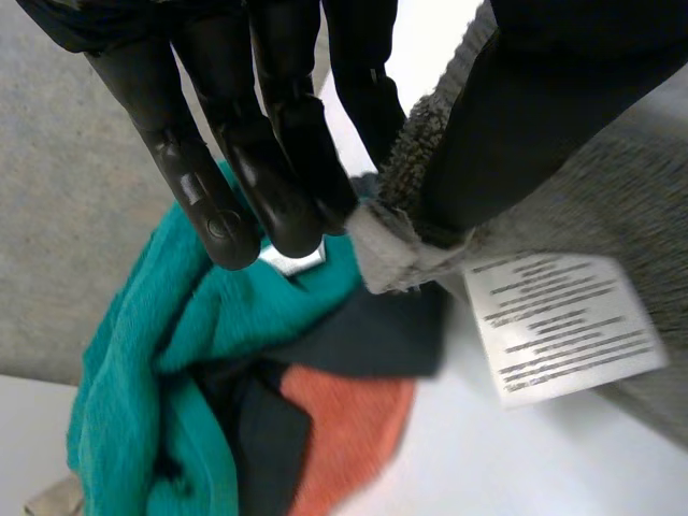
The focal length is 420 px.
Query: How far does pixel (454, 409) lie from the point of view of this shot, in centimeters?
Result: Estimated at 21 cm.
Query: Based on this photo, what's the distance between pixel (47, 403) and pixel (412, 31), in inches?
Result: Best guess: 24 in.
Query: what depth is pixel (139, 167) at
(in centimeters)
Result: It's 53 cm away.
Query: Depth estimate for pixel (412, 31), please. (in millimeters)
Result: About 383 mm from the camera.
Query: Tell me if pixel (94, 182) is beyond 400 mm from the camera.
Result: Yes.
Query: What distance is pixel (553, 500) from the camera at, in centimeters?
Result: That's 16 cm.
